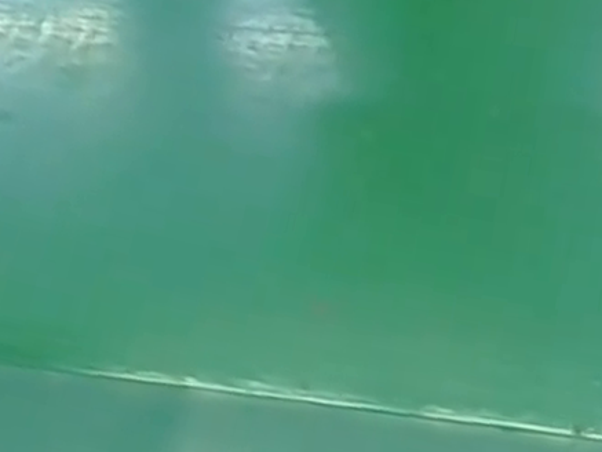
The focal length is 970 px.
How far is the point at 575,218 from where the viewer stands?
730 mm

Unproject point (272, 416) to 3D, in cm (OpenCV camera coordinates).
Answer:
(-1.1, 8.1, 41.9)

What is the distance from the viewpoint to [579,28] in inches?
27.45

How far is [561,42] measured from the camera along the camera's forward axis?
70.4cm

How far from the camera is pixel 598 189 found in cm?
72.4

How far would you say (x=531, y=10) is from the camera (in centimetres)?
69.8

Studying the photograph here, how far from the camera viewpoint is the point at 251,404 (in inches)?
16.55

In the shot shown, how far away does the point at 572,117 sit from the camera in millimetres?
721

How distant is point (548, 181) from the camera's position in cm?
73.4

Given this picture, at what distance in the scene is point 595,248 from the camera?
726 millimetres

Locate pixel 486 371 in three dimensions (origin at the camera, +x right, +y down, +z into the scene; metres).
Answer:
(0.147, 0.114, 0.754)

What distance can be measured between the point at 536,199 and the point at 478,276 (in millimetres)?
76

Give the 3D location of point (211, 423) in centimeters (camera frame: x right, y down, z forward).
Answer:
(-3.6, 8.3, 41.9)
